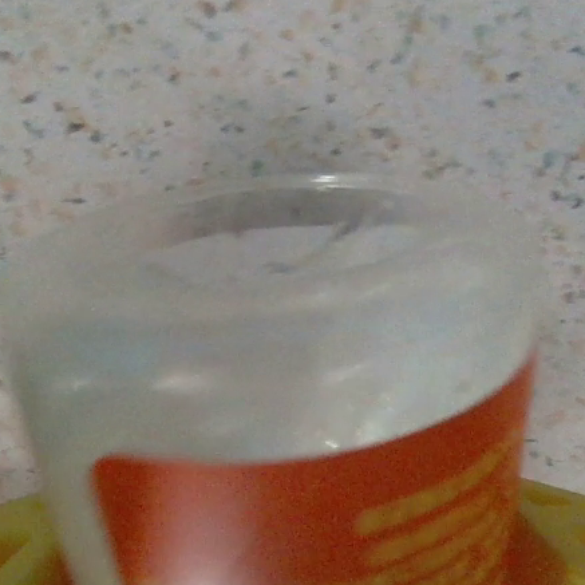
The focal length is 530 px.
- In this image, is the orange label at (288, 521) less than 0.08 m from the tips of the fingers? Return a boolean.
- True
